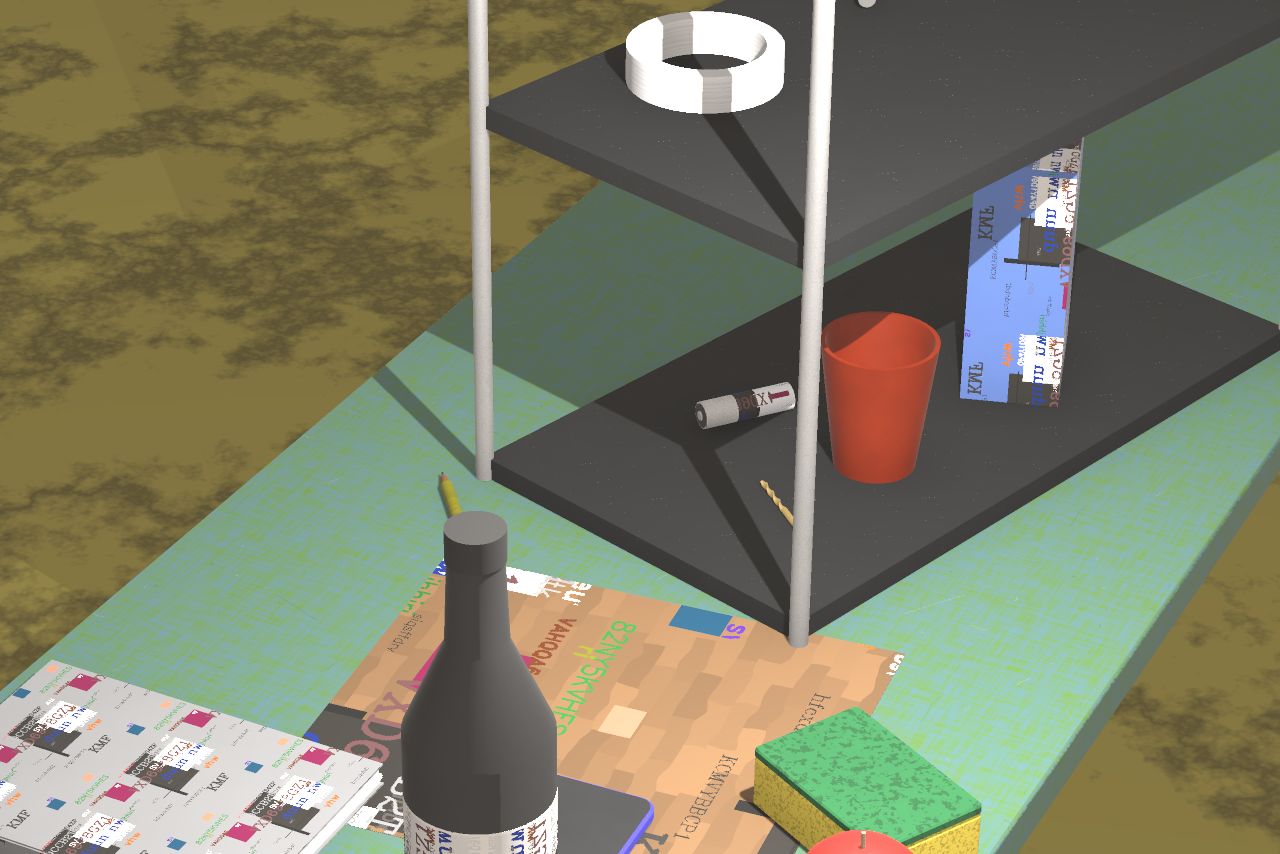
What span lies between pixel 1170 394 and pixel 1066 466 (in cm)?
11.7

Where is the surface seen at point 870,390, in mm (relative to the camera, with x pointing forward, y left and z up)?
(2140, -144, 23)

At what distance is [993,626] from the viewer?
81.62 inches

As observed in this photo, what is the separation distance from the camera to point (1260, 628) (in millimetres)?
3522

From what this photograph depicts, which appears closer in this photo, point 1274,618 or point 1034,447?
point 1034,447

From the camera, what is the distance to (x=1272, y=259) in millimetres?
2486

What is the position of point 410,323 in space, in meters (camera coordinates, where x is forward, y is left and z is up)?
(4.060, 0.273, 0.123)

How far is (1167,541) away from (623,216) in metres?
0.560

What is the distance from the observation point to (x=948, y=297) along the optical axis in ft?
7.874

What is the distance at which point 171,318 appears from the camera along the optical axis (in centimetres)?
406.5

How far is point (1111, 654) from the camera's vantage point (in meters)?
2.049

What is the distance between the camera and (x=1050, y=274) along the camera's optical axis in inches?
87.39

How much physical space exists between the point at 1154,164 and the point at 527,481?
67.8 centimetres

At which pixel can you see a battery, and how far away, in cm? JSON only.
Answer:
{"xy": [745, 405], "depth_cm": 224.0}

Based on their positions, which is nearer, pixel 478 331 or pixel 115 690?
pixel 115 690

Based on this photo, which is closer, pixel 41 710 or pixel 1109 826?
pixel 41 710

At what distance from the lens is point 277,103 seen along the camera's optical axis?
457.8cm

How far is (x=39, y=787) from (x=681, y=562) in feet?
1.412
